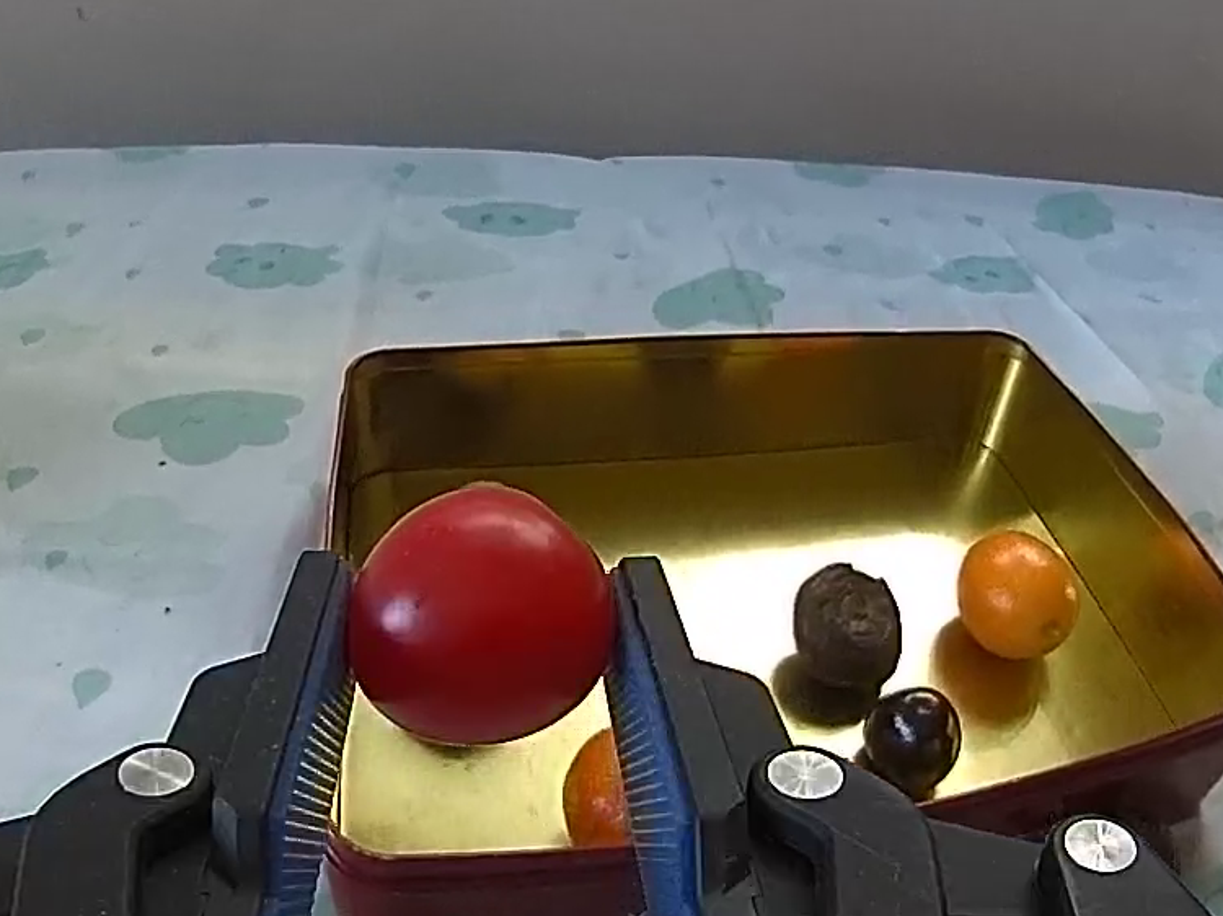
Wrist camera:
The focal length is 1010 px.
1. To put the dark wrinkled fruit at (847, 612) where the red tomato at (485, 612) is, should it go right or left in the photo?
Left
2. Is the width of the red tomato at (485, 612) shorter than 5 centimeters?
Yes
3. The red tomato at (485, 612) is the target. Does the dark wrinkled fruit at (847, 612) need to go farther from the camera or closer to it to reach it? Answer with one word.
Closer
